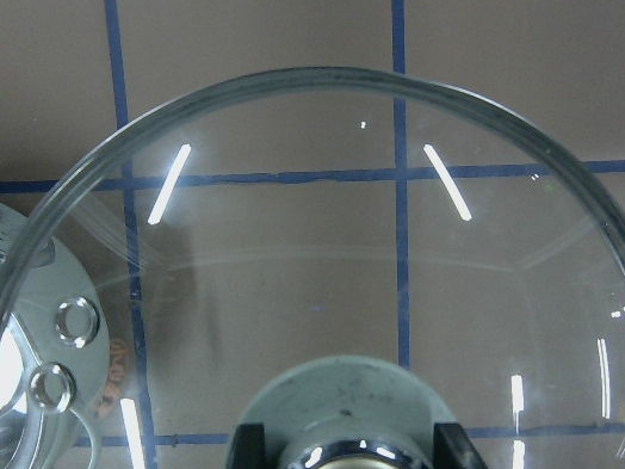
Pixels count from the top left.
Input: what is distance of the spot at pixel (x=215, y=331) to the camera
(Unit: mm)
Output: Looks like 493mm.
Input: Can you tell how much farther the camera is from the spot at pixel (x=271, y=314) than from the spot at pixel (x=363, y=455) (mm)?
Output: 360mm farther.
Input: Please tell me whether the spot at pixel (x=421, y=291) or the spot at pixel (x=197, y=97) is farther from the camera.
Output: The spot at pixel (x=421, y=291).
